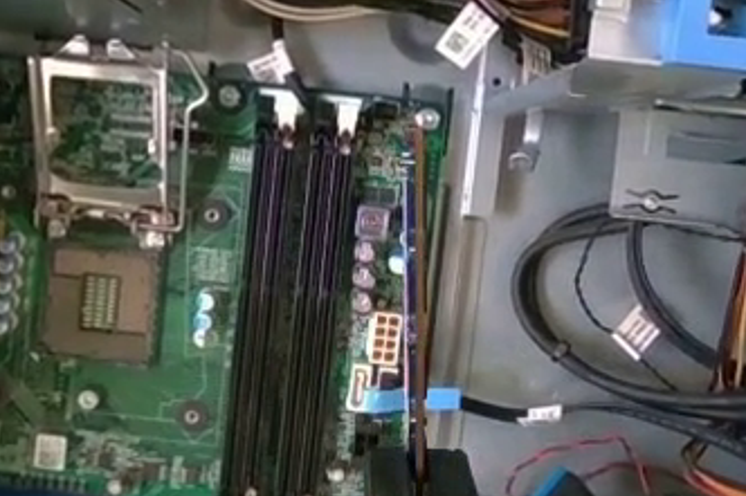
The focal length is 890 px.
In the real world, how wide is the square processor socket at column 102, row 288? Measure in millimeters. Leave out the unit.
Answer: 40
